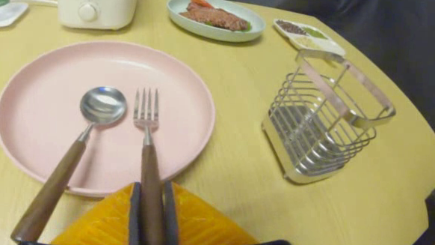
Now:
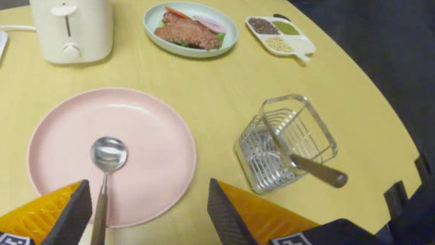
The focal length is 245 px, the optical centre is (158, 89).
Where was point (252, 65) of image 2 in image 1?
[279, 56]
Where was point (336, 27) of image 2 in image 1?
[362, 47]
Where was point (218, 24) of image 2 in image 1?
[244, 16]
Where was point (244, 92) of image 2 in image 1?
[271, 75]
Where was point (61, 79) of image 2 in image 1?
[71, 41]
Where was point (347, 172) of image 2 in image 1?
[390, 168]
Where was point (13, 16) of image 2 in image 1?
out of view
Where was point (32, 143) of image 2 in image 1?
[15, 79]
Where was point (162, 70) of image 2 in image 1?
[182, 46]
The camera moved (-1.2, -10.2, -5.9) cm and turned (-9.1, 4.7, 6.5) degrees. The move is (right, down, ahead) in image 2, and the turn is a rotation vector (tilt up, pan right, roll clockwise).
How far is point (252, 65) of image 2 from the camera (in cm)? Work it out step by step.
Same point in image 1: (279, 56)
Lens distortion: too large to triangulate
Depth ≈ 46.5 cm
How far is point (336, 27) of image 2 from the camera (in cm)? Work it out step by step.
Same point in image 1: (362, 47)
Lens distortion: too large to triangulate
Depth ≈ 81.4 cm
